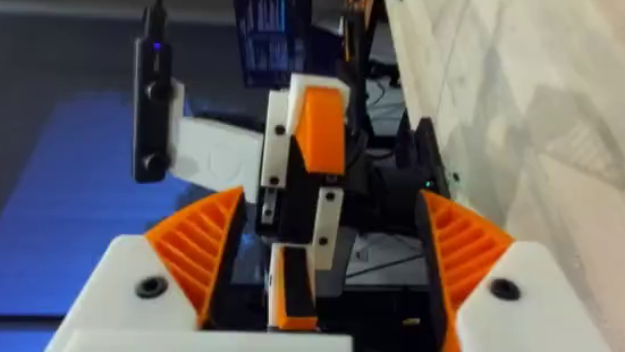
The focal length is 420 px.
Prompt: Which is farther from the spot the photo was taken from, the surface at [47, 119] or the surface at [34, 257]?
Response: When the surface at [47, 119] and the surface at [34, 257] are compared by camera distance, the farther is the surface at [47, 119].

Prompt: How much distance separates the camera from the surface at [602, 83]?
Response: From where the picture was taken, the surface at [602, 83] is about 0.234 meters away.

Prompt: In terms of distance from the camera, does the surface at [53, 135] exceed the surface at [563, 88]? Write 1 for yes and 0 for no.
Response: 1

